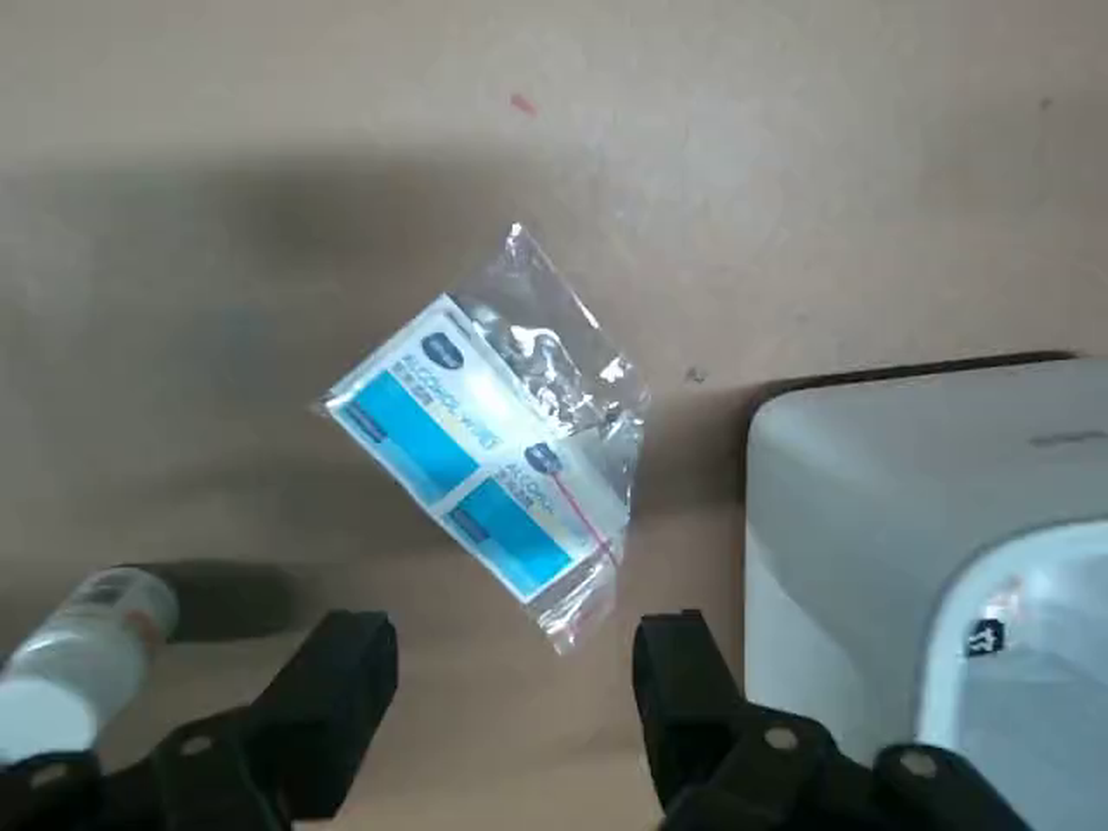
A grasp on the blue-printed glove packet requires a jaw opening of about 0.107 metres.
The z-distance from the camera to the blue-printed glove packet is 0.227 metres.
